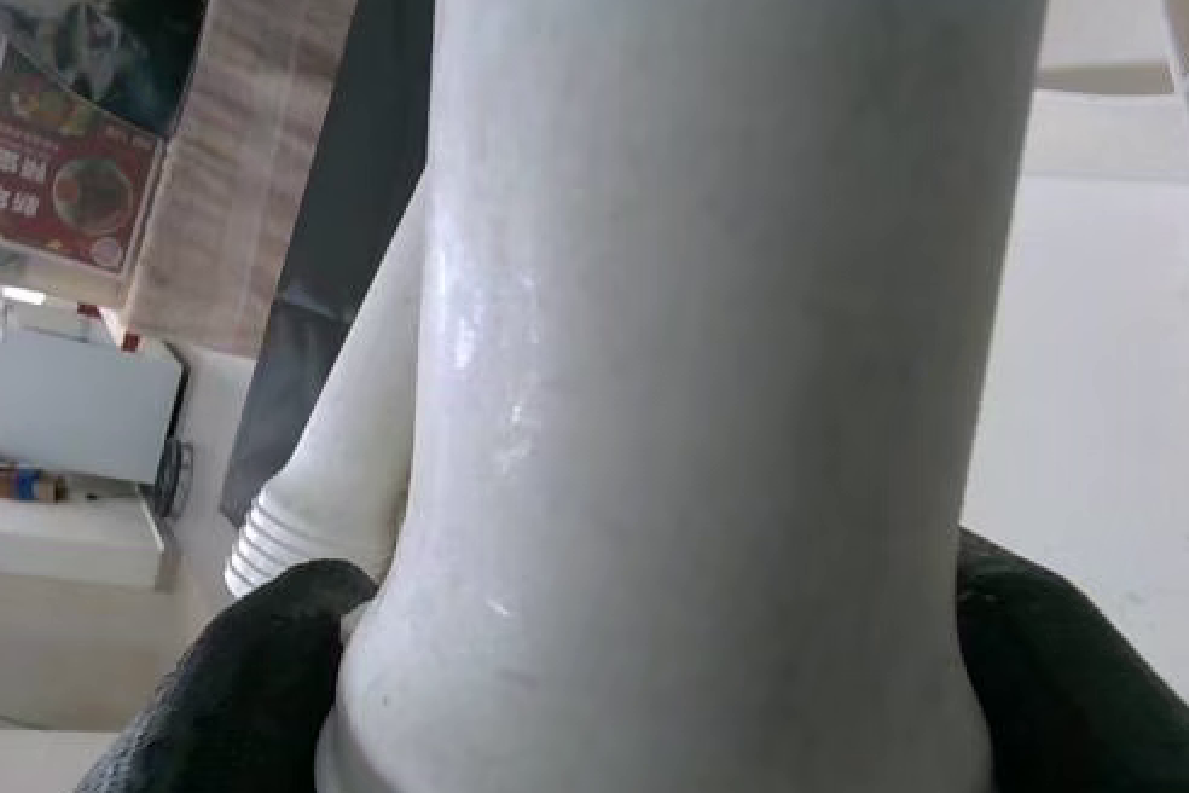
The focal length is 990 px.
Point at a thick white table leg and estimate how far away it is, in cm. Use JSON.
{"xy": [651, 767], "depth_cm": 5.6}
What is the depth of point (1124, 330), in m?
0.176
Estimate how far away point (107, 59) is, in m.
1.133
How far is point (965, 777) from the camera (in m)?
0.063
